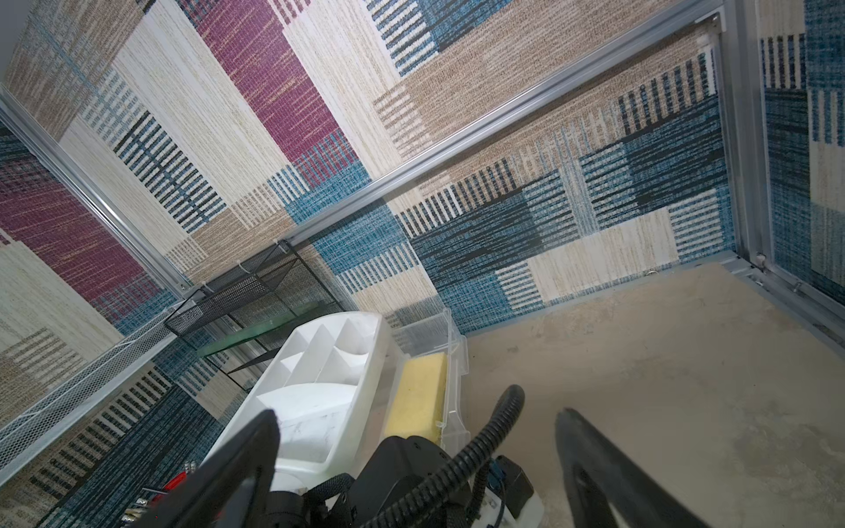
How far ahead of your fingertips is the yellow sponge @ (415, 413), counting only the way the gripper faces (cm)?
20.1
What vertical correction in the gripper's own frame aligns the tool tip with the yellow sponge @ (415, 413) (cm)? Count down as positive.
24.9
